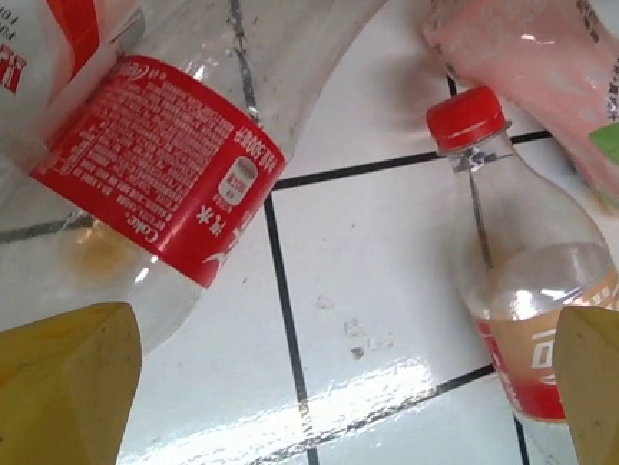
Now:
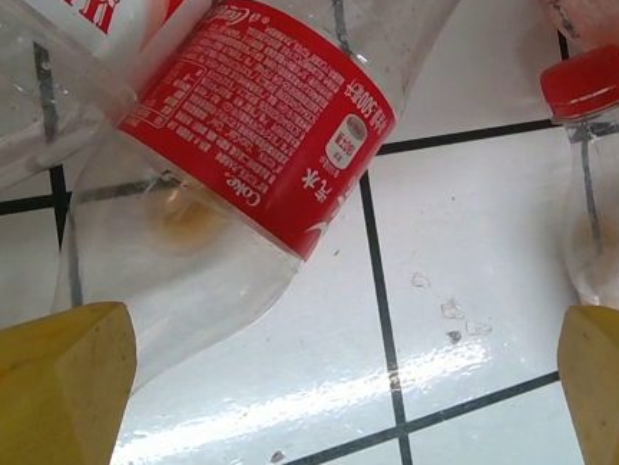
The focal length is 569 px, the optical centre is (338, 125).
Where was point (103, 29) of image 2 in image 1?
[12, 89]
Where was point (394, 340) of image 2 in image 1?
[301, 359]
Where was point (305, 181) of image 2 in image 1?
[200, 217]
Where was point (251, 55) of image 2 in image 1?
[149, 108]
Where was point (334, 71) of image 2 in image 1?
[224, 119]
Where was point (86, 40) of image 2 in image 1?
out of view
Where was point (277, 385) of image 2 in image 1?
[189, 407]
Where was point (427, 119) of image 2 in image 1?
[328, 155]
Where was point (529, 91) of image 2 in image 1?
[421, 125]
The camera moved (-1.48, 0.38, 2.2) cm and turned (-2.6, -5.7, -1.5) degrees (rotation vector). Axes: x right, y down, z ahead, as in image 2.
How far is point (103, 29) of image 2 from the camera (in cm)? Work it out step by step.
Same point in image 1: (12, 89)
Lens distortion: small
Corrected for the turn = (12, 89) rotated by (2.6, 5.7, 1.5) degrees = (84, 58)
Disparity in y = 58 - 29 = 29 px
Pixels from centre = 58 - 125 = -67 px
Depth = (focal length · move down - pixels from centre · move ahead) / disparity = (569 · 0.38 - (-67) · 2.2) / 29 = (216.22 - (-147.4)) / 29 = 363.62 / 29 = 12.5 cm
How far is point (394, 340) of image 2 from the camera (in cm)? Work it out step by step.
Same point in image 1: (301, 359)
Lens distortion: small
Corrected for the turn = (301, 359) rotated by (2.6, 5.7, 1.5) degrees = (352, 329)
Disparity in x = 352 - 394 = -42 px
Pixels from centre = 352 - 338 = 14 px
Depth = (focal length · move right - pixels from centre · move ahead) / disparity = (569 · (-1.48) - 14 · 2.2) / (-42) = (-842.12 - 30.8) / (-42) = -872.92 / (-42) = 20.8 cm
